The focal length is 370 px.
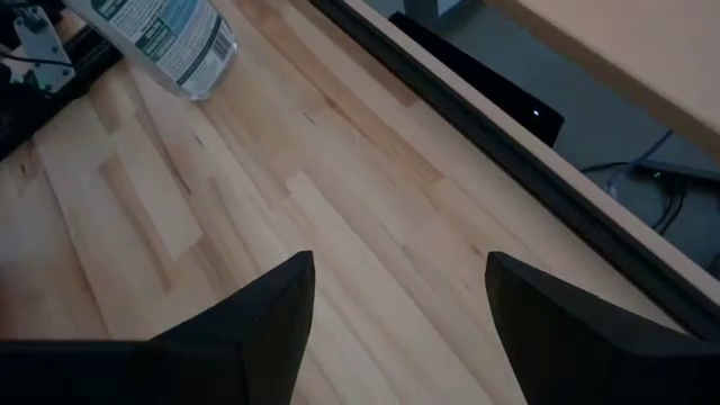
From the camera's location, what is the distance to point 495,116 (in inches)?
12.30

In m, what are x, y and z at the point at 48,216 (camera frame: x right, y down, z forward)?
(-0.377, 0.015, 0.434)

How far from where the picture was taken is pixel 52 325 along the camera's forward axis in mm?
383

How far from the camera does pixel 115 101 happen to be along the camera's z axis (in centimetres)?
46.6

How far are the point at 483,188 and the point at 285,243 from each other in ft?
0.601

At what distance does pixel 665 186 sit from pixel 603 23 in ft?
3.103

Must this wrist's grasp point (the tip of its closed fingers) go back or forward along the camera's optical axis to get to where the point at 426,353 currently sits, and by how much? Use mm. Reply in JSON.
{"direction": "forward", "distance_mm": 171}

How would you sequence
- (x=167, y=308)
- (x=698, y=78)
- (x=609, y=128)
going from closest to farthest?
(x=698, y=78), (x=167, y=308), (x=609, y=128)

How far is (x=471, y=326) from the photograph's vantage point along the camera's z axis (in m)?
0.278

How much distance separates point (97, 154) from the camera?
445 mm

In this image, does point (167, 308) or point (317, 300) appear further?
point (167, 308)

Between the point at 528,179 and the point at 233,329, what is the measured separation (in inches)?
10.98

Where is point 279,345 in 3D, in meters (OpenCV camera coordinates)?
(-0.018, 0.030, 0.077)

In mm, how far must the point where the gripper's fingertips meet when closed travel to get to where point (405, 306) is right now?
198

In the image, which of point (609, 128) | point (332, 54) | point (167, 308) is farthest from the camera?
point (609, 128)

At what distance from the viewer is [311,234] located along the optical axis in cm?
33.7

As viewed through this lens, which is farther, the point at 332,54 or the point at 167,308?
the point at 332,54

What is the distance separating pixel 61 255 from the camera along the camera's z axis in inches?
16.15

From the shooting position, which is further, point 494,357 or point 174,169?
point 174,169

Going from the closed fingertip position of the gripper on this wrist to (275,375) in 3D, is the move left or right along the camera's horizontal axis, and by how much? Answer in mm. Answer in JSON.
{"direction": "left", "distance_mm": 29}

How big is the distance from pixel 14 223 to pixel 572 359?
0.602 metres

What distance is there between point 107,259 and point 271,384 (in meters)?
0.410

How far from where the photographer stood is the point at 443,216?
0.310 m

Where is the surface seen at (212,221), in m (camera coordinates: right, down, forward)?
(-0.154, 0.017, 0.371)

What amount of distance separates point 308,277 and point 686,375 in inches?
2.92

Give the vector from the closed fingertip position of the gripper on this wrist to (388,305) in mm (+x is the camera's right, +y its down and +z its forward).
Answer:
(10, 64, 190)

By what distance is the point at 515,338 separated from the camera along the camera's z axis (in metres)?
0.089
